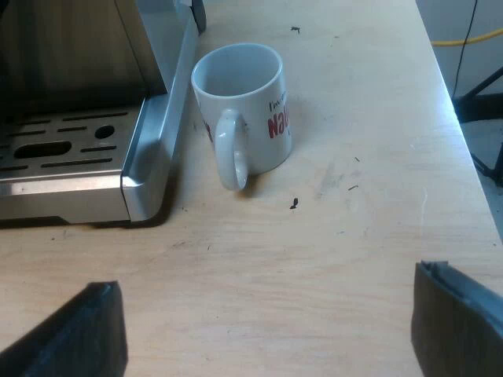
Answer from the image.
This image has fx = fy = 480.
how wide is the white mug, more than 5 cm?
Yes

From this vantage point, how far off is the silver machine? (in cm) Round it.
42

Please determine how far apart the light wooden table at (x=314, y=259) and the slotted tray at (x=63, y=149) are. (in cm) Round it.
25

